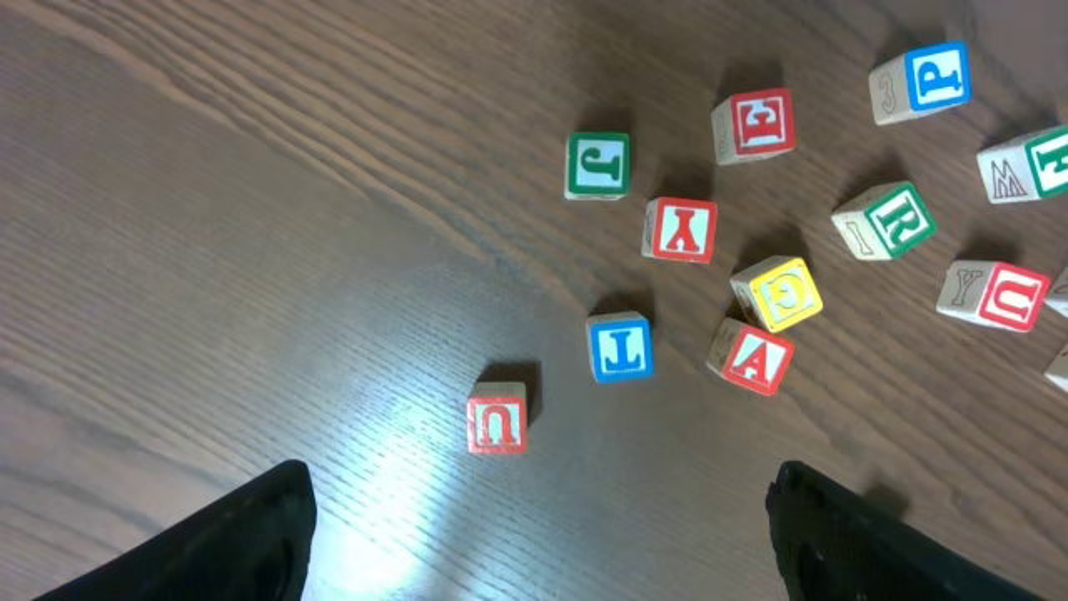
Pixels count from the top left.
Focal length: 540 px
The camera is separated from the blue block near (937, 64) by 26 cm.
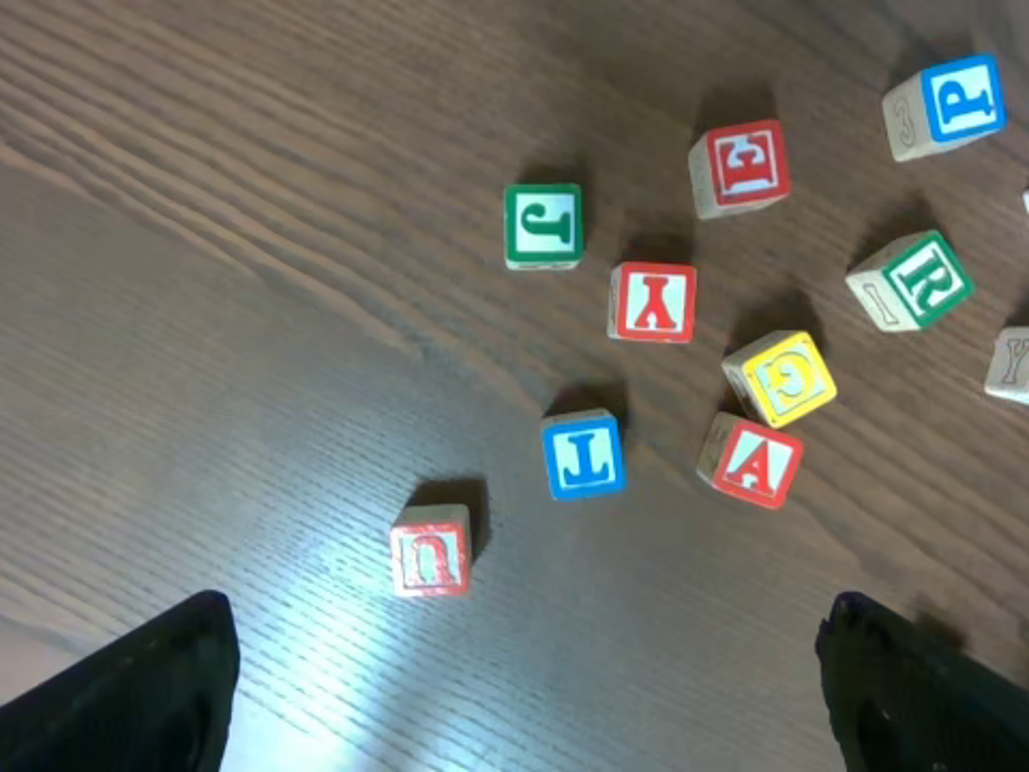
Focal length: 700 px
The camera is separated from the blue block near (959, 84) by 27 cm.
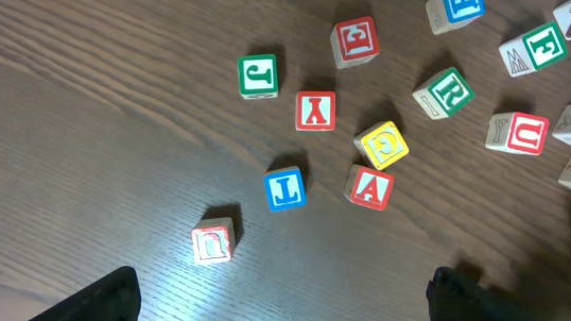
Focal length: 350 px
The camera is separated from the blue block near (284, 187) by 28 cm.
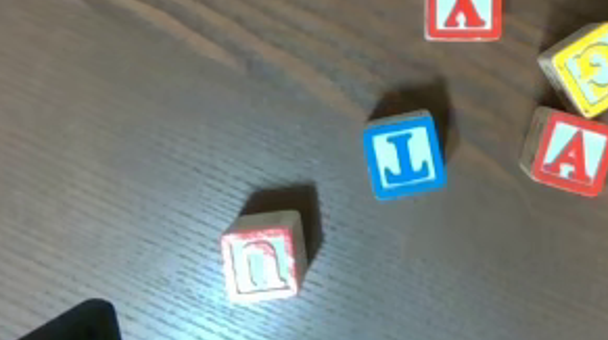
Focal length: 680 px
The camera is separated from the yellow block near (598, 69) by 28 cm.
